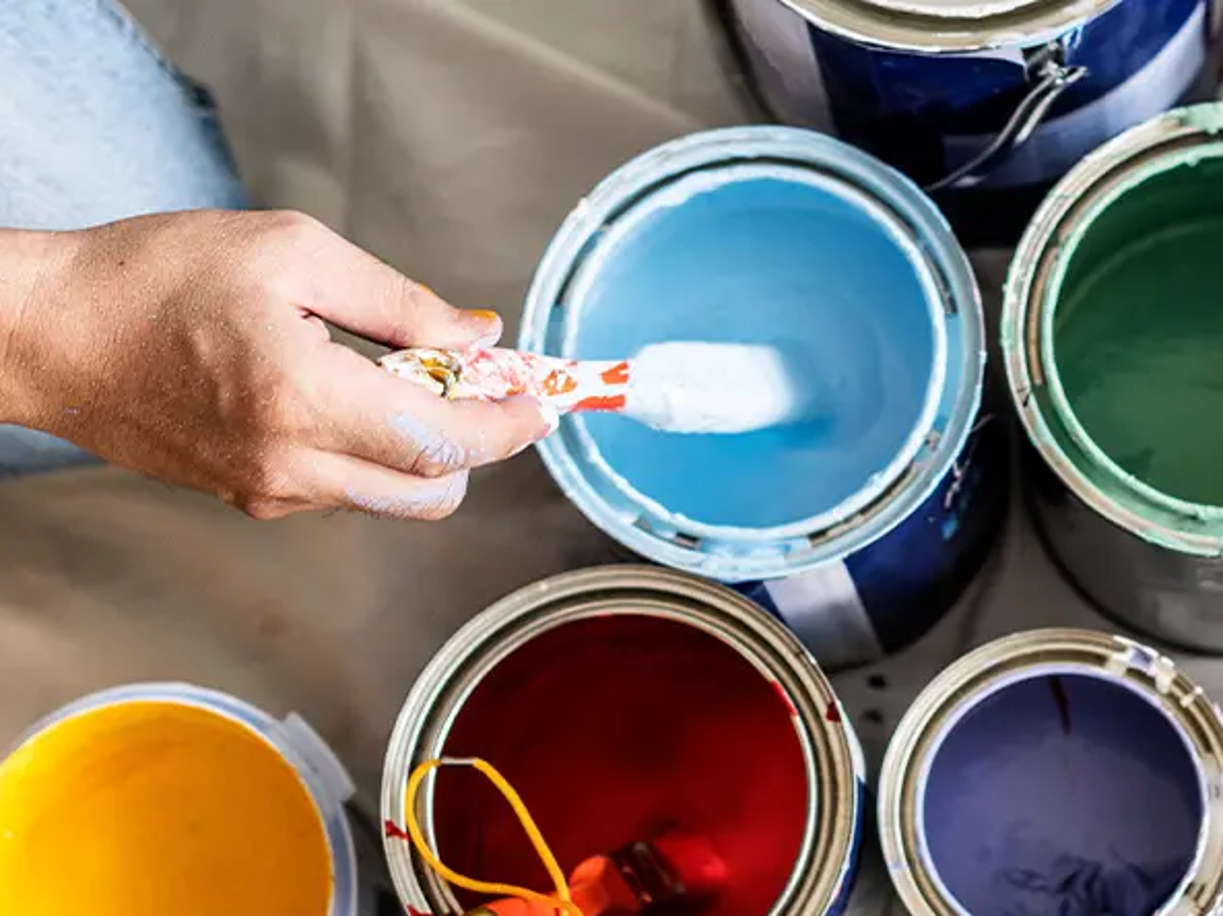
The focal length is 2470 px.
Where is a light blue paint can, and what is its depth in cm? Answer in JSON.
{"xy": [840, 324], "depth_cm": 86.4}
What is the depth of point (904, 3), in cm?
76.3
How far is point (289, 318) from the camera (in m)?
0.67
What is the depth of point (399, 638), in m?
0.94
